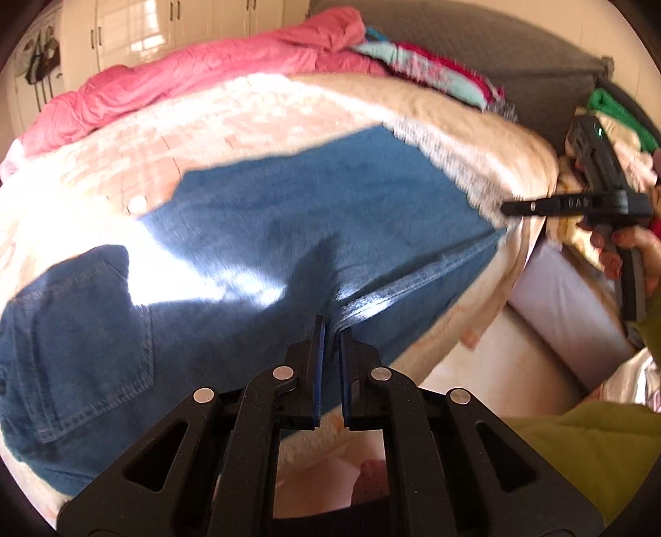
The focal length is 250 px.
Prompt: I'm trying to figure out if point <214, 393> or point <215, 197> is closer to the camera. Which?
Response: point <214, 393>

Prompt: Point <412, 178> vs point <439, 74>: is the first one farther from the camera? (Y/N)
Response: N

Prompt: How far away from the viewer does point <440, 337> sit? (Unit: cm)
Response: 17.6 centimeters

Prompt: Nearer to camera: point <127, 178>, or point <217, 105>?
Response: point <127, 178>

Prompt: How much distance lies between point <217, 105> and point <439, 74>, point to point? (Unit: cm)
Response: 82.6 centimeters

